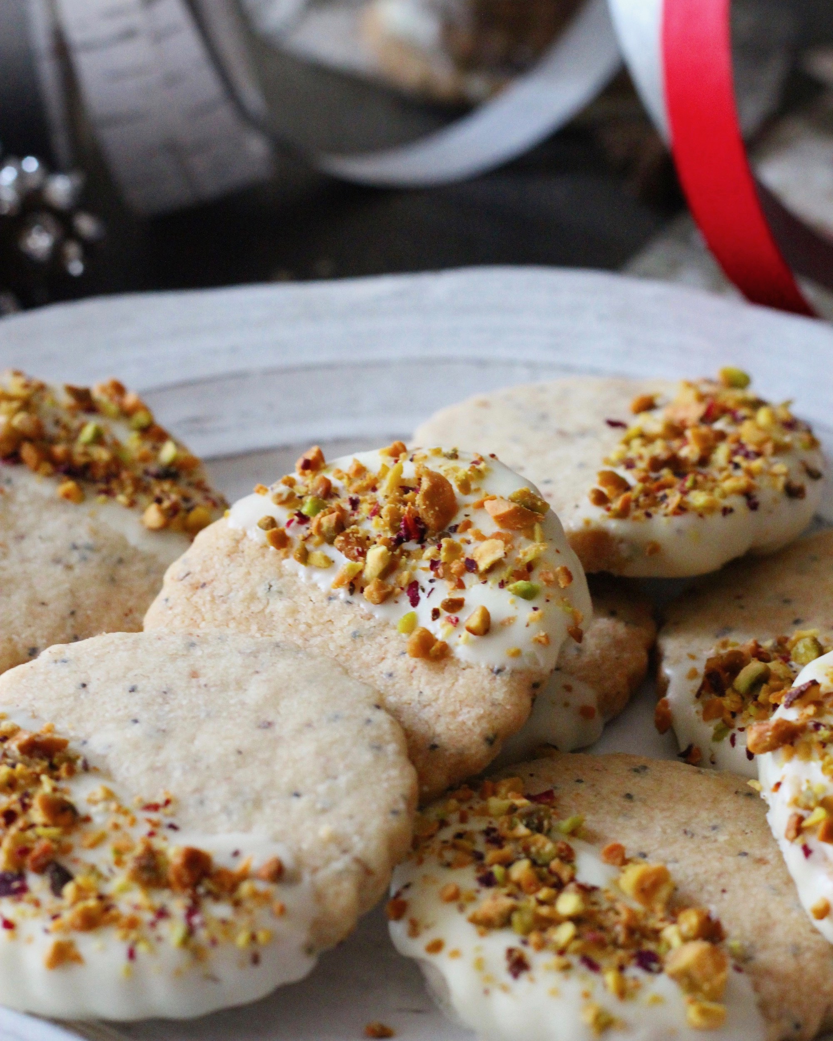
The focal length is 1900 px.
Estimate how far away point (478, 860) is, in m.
0.250
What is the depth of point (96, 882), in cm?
23.8
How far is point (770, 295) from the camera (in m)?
0.390
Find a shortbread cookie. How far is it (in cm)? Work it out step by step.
Position in the image: (398, 589)
Endpoints: (198, 536), (579, 639)
Size in pixels = √((579 − 198)² + (639 − 536)²) = 395 px
True size ≈ 5.7 cm
Distance from the camera = focal length × true size / size in pixels = 1900 × 5.7 / 395 = 27.4 cm
